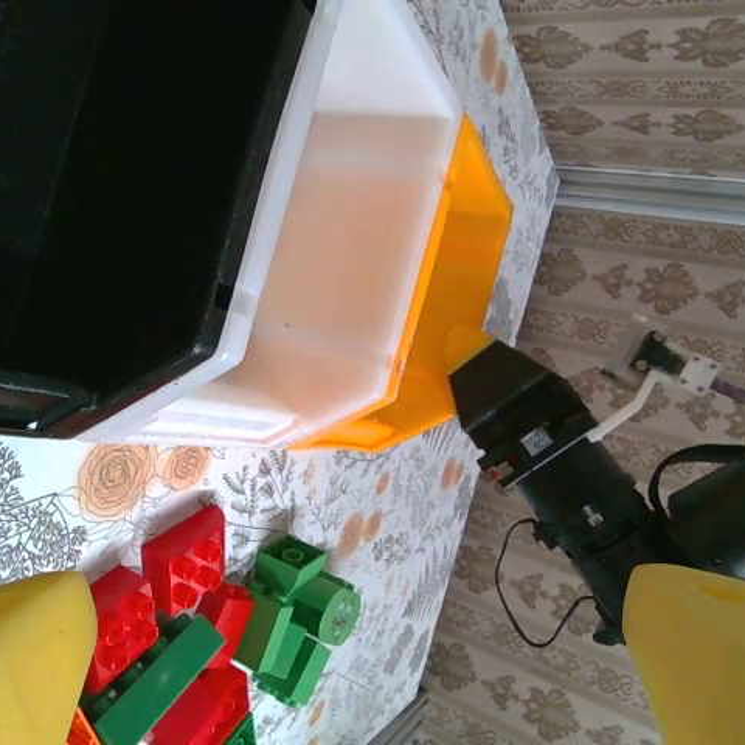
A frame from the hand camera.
Vertical direction in the photo, the white container at (318, 360) to the black bin at (56, 159): up.
Carrying the black bin at (56, 159) to the orange-yellow container at (463, 255) means a horizontal move to the right in the frame.
To come in line with the gripper, the green lego at (163, 674) has to travel across the image to the right.
Best lateral move for the gripper to line up with the white container at (318, 360): left.
